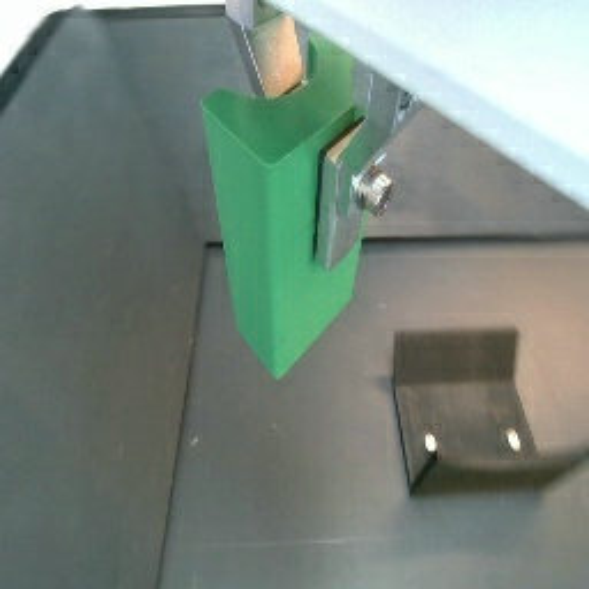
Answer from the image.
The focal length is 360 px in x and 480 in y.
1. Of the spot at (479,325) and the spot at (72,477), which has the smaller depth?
spot at (72,477)
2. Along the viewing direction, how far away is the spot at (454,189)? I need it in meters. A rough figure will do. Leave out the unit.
0.43
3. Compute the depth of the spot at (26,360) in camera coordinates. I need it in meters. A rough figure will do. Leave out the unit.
0.25
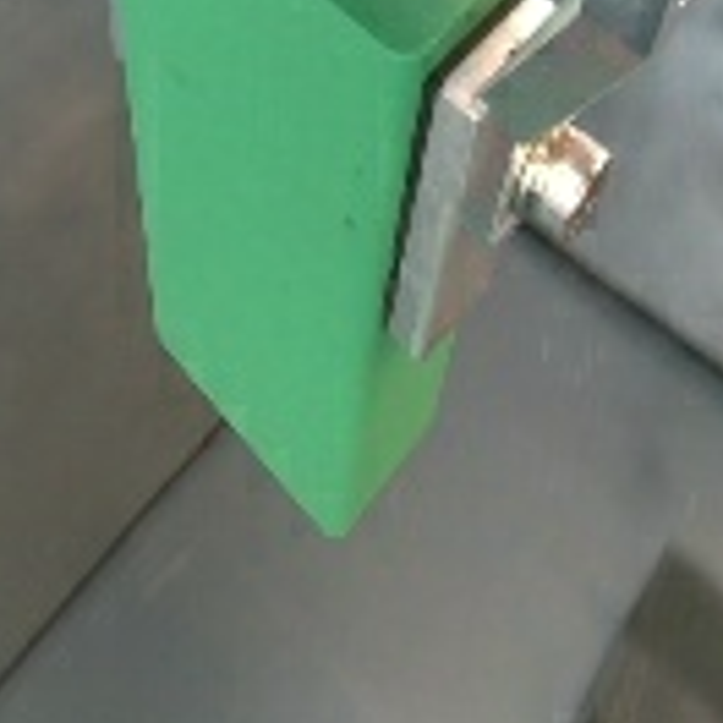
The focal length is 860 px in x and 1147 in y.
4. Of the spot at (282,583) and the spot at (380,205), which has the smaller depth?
spot at (380,205)
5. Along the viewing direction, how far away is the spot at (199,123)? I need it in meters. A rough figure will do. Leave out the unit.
0.15
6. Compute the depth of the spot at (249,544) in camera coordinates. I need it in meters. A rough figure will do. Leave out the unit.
0.44
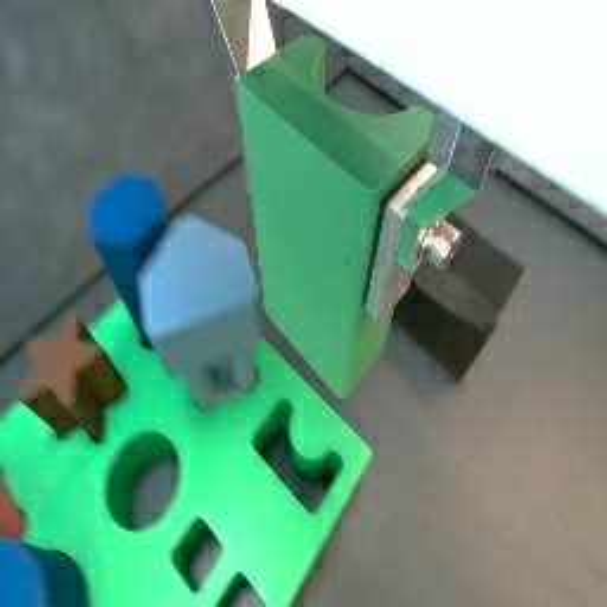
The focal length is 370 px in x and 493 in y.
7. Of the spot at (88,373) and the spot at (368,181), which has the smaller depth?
spot at (368,181)
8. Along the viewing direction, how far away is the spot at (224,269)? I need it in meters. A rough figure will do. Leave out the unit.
0.22
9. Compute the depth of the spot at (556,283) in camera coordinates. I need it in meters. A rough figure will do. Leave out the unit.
0.40
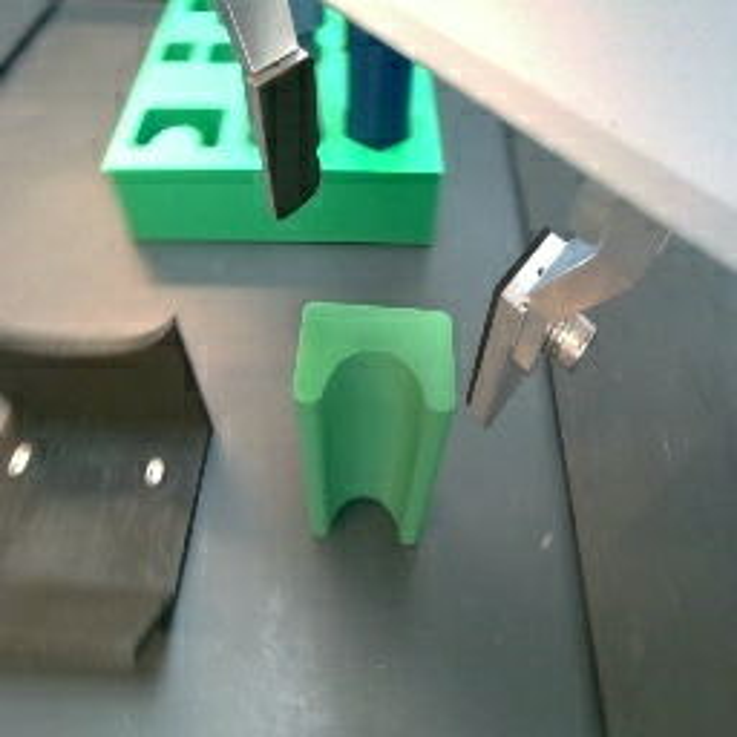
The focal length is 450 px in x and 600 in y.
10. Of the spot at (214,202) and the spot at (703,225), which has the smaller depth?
spot at (703,225)
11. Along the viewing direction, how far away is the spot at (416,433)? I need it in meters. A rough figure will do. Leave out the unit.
0.18
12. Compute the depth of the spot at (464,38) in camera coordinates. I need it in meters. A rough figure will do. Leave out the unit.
0.08
